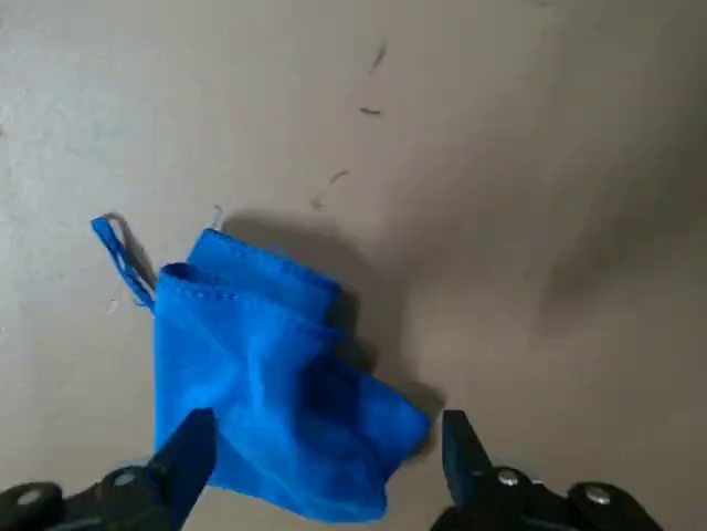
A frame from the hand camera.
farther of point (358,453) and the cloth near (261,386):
Point (358,453)
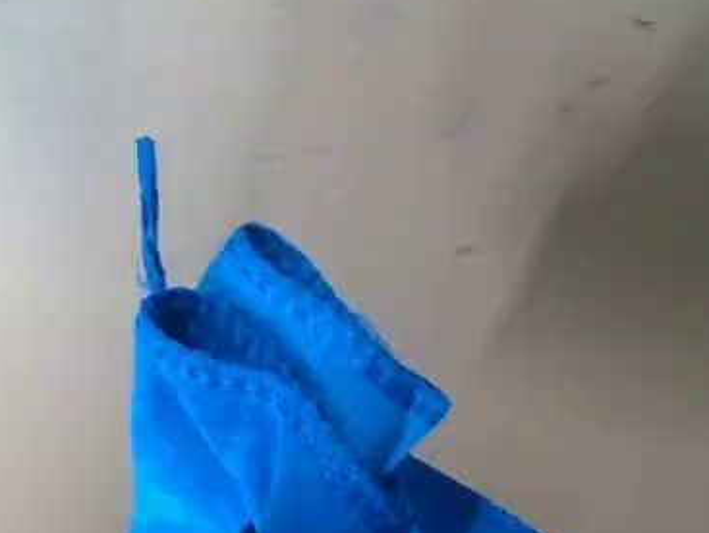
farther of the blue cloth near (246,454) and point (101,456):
Point (101,456)
